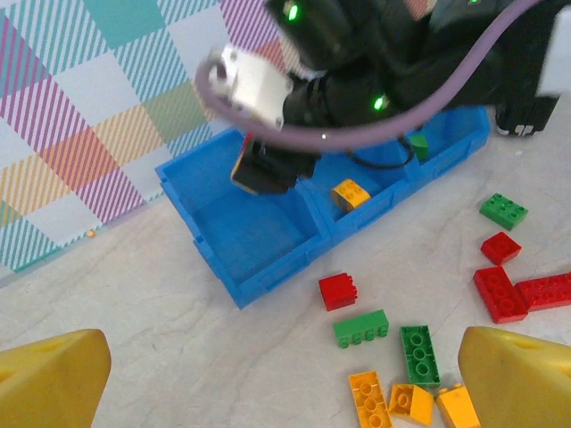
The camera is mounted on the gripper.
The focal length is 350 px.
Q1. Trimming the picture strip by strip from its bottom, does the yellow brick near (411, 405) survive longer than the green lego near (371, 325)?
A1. No.

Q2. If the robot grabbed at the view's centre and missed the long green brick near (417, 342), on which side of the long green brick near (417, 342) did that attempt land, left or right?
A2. Left.

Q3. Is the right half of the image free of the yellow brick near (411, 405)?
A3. No.

